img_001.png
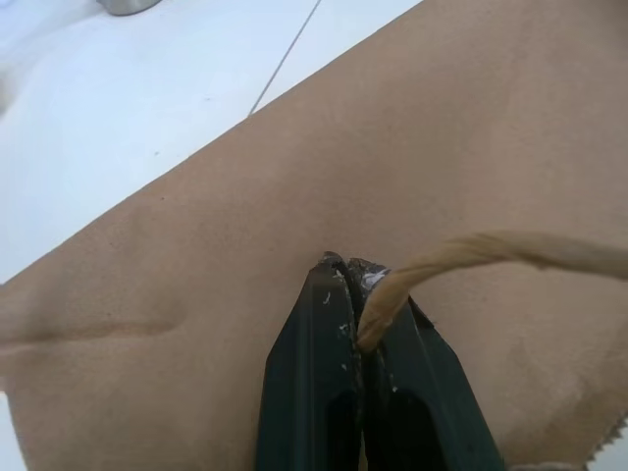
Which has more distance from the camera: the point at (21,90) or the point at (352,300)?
The point at (21,90).
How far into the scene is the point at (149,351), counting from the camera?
Approx. 9.2 centimetres.
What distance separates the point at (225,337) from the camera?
Approx. 9.4 centimetres.
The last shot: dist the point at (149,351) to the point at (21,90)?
Approx. 37.5 centimetres.
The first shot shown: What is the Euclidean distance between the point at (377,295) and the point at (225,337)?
Approx. 4.2 centimetres.
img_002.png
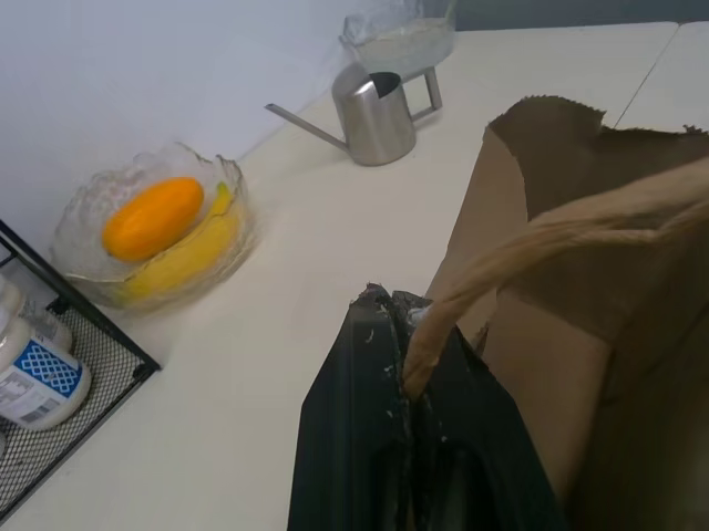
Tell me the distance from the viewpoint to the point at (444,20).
Approx. 58.6 centimetres.
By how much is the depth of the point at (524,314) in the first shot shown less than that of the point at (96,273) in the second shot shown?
32.0 centimetres.
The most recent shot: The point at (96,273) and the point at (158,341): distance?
Approx. 10.6 centimetres.
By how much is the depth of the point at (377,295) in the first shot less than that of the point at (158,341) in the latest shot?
30.2 centimetres.
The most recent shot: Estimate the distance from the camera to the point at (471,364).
Approx. 6.5 centimetres.
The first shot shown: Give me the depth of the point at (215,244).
Approx. 10.7 centimetres.
